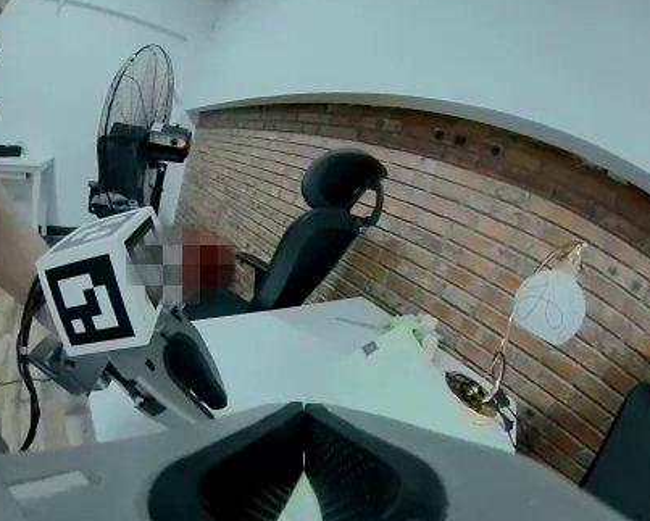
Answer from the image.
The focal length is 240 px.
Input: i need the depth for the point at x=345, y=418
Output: 8.5 centimetres, roughly.
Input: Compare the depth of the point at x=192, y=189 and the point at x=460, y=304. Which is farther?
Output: The point at x=192, y=189 lies farther out.
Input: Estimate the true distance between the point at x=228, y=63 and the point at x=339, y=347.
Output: Approximately 207.2 centimetres.
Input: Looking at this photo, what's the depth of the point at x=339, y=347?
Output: Somewhere near 50.1 centimetres.
